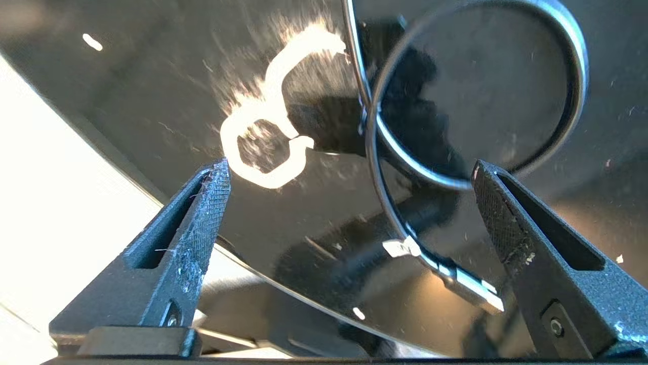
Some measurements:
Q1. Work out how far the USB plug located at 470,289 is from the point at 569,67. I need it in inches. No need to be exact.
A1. I get 5 in.

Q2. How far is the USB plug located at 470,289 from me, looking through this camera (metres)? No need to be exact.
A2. 0.19 m from the camera.

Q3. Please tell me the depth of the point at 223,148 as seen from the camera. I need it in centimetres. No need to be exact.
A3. Depth: 19 cm.

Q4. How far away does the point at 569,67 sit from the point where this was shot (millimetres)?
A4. It's about 148 mm away.

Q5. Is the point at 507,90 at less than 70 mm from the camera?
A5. no

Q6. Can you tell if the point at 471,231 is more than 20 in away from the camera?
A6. no

